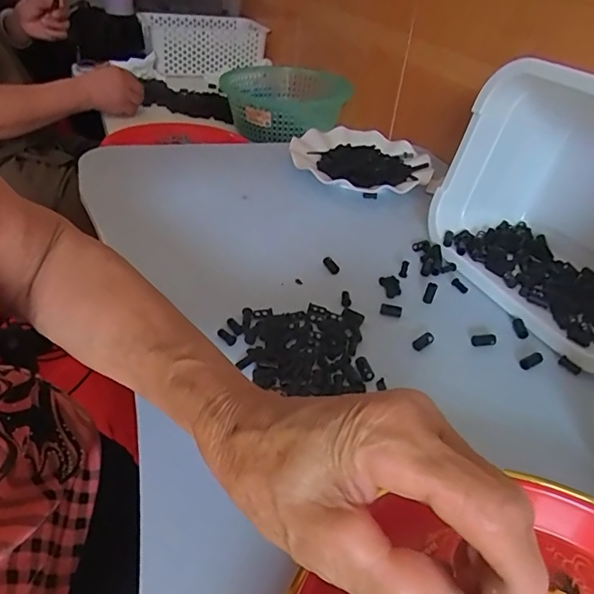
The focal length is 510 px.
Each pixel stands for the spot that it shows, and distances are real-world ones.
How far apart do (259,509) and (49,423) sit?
29.3 cm

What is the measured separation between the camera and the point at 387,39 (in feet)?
2.965

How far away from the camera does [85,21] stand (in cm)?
143.1

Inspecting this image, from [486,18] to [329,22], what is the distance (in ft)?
1.901

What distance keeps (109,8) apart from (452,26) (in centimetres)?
108.9

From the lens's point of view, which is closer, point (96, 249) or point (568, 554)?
point (568, 554)

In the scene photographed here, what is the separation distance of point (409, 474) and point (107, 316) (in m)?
0.197

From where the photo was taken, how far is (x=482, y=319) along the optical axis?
0.438m

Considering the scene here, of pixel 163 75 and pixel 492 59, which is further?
pixel 163 75

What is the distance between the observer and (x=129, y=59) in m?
1.295

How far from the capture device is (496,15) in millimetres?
574

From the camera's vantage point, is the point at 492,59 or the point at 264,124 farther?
the point at 264,124

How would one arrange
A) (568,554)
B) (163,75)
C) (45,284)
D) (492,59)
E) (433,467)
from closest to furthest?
(433,467)
(568,554)
(45,284)
(492,59)
(163,75)

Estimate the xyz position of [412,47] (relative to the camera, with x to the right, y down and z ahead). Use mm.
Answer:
(189, -408, 829)

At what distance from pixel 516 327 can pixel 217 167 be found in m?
0.407

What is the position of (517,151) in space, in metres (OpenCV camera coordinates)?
(0.248, -0.163, 0.571)

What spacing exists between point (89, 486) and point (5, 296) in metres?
0.182

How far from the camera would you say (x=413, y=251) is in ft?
1.743

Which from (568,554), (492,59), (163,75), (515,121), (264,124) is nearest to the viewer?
(568,554)

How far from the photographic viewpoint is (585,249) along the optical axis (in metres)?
0.499

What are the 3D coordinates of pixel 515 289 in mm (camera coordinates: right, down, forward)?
(199, -7, 462)

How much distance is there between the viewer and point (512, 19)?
535mm

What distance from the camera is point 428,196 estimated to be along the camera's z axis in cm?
64.4
